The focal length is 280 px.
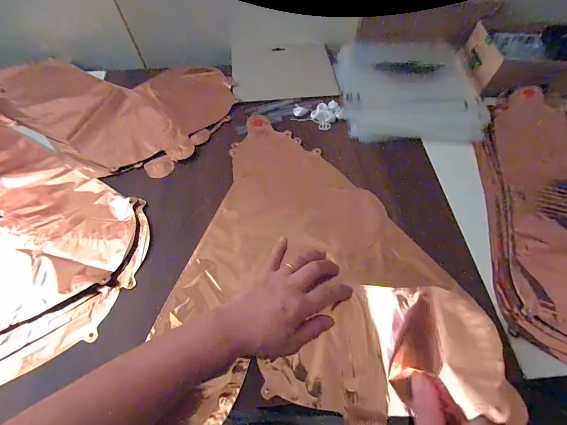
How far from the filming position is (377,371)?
301mm

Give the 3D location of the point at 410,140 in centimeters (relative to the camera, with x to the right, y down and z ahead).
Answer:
(21.3, -12.2, 46.7)

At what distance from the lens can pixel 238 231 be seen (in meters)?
0.383

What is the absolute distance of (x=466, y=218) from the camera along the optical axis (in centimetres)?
40.1

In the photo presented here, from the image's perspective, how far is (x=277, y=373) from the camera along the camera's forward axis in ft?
0.986

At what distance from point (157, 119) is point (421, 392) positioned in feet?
1.723

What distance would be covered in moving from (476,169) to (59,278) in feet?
1.978

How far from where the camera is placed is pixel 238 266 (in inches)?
13.98

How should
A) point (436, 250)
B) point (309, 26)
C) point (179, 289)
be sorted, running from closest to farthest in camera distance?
1. point (179, 289)
2. point (436, 250)
3. point (309, 26)

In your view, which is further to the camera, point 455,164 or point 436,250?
point 455,164

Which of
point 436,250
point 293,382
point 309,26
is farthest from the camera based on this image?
point 309,26

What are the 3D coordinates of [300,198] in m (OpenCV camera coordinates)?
(0.025, -0.021, 0.412)

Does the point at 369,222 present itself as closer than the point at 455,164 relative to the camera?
Yes

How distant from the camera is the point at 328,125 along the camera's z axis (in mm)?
476

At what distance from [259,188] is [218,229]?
0.287 ft

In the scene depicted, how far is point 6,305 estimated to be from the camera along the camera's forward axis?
329 mm

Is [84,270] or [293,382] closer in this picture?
[293,382]

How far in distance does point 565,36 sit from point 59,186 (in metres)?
0.892

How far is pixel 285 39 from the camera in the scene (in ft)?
1.915

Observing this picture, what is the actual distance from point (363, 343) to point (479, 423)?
0.390 ft

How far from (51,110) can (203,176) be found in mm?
325

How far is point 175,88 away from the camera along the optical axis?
52.6 cm

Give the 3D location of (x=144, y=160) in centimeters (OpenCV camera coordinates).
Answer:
(-22.1, -8.2, 44.3)
